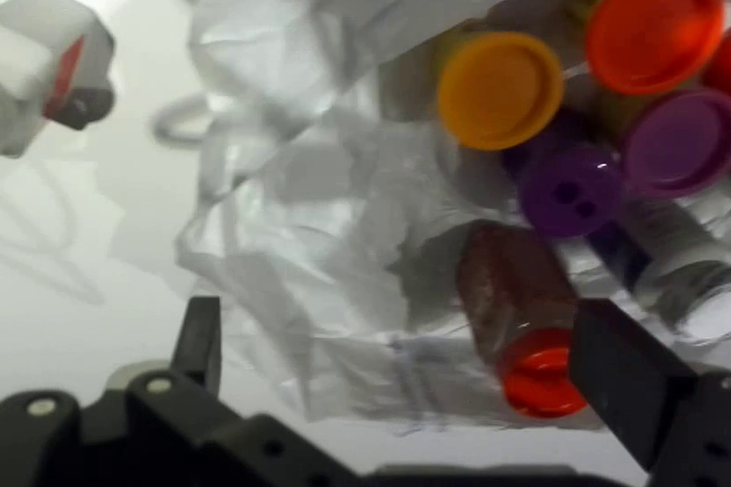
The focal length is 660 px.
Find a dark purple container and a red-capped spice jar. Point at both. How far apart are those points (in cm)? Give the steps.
Dark purple container: at (564, 173), depth: about 29.6 cm
Red-capped spice jar: at (517, 292), depth: about 32.2 cm
Offset across the image: about 5.7 cm
Depth offset = 32.2 - 29.6 = 2.6 cm
Straight-line distance = sqrt(offset across the image^2 + depth offset^2) = sqrt(5.7^2 + 2.6^2) = 6.3 cm
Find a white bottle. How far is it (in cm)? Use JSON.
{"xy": [24, 78], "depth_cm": 25.9}
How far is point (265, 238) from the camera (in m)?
0.324
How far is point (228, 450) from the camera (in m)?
0.090
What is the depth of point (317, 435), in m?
0.489
